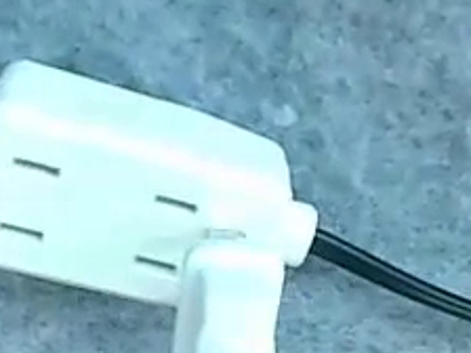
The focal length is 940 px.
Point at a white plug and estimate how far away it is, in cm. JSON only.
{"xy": [99, 179], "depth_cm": 14.5}
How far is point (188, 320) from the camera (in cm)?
14.4
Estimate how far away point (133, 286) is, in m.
0.155
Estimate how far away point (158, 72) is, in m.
0.155
